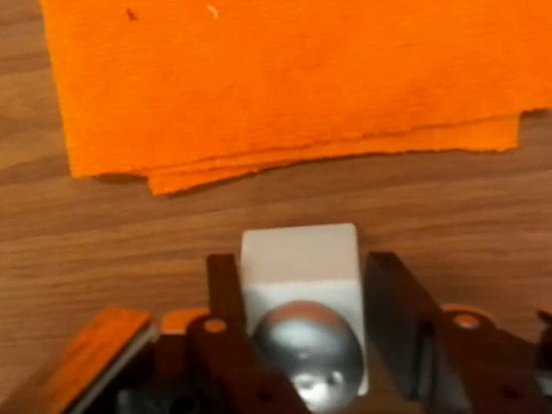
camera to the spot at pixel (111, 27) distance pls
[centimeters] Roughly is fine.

21 cm

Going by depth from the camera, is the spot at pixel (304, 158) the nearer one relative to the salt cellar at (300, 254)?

no

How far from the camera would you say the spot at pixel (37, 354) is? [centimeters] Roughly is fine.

25 cm

